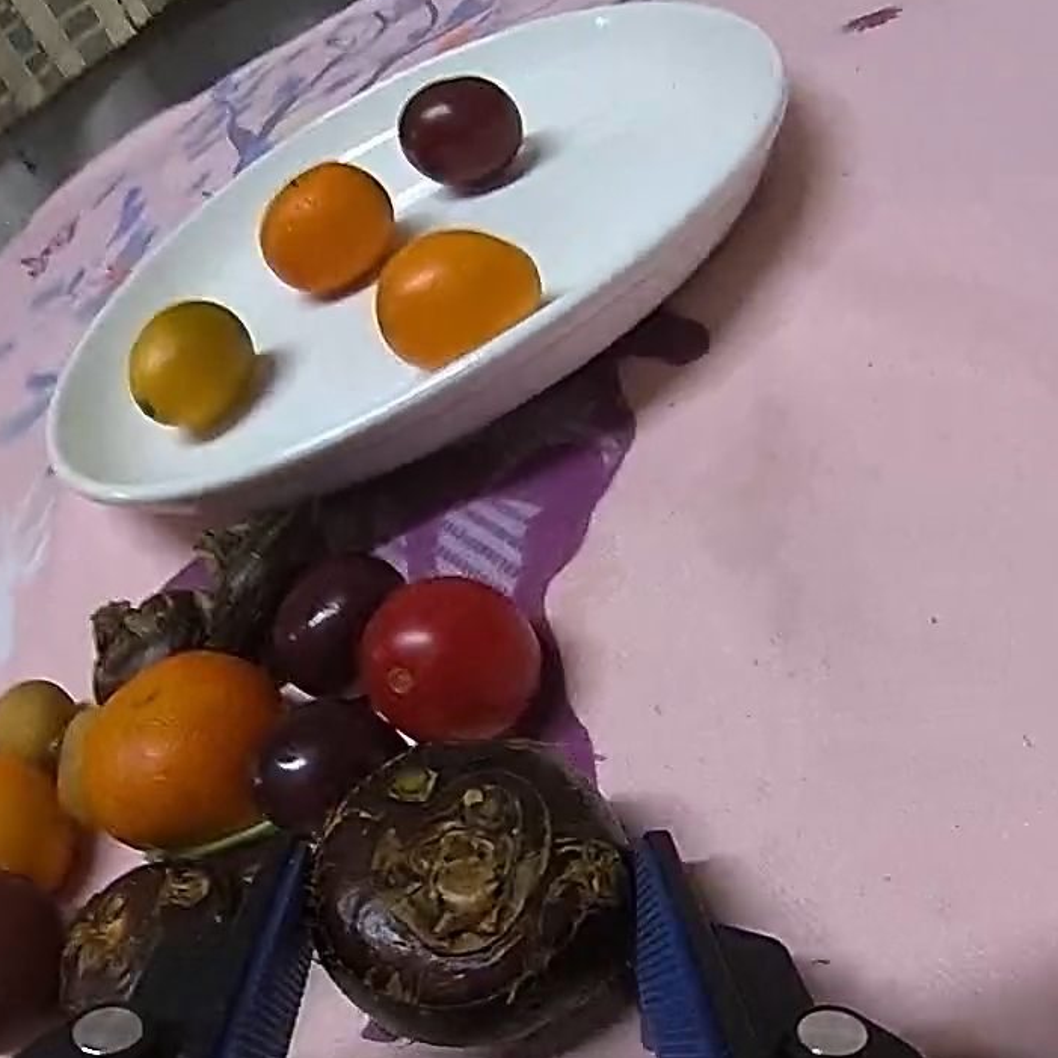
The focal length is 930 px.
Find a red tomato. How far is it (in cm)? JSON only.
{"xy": [447, 652], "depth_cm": 14.8}
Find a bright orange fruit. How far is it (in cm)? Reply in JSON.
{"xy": [329, 224], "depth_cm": 27.3}
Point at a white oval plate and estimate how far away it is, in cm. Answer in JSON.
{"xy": [648, 107], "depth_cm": 27.1}
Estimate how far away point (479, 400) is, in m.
0.185
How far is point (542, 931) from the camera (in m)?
0.107
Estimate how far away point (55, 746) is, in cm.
21.1
